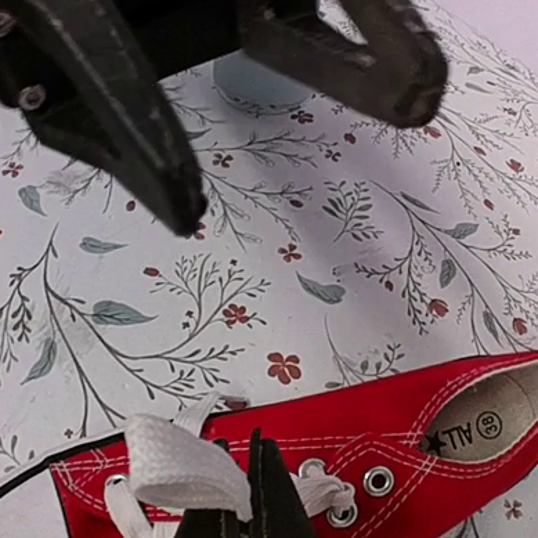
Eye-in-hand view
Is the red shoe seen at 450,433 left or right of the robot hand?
Right
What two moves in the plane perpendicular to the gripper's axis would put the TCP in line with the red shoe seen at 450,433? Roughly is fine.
Right: 0.09m, then down: 0.07m
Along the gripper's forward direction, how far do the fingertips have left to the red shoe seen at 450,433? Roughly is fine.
Roughly 0.05m
